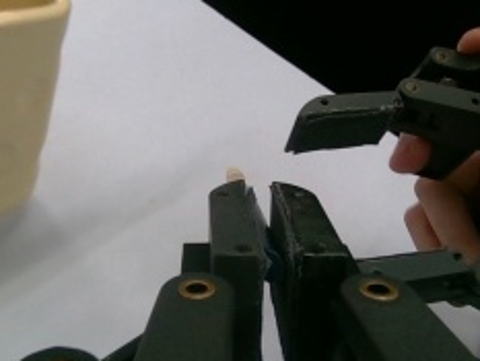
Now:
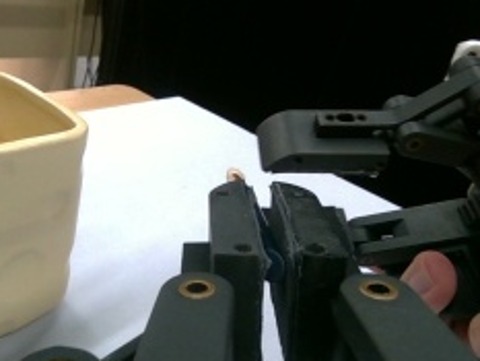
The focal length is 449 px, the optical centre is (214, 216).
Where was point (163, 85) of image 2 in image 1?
out of view
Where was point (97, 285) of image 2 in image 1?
[67, 182]
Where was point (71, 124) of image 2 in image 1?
out of view
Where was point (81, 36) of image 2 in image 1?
out of view
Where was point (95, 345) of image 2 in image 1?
[68, 246]
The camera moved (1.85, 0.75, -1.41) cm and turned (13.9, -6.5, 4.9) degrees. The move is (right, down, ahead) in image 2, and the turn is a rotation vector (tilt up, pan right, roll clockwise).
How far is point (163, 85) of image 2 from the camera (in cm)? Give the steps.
In image 1: out of view, so can't triangulate
Estimated depth: about 135.6 cm
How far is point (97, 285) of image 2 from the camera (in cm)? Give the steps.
In image 1: (67, 182)
Lens distortion: small
With the camera's turn undone = (67, 182) rotated by (-13.9, 6.5, -4.9) degrees = (122, 301)
Disparity in x = 122 - 97 = 25 px
Pixels from centre = 122 - 214 = -92 px
Depth = (focal length * move right - pixels from centre * move ahead) / disparity = (449 * 1.85 - (-92) * (-1.41)) / 25 = (830.65 - 129.72) / 25 = 700.93 / 25 = 28.0 cm
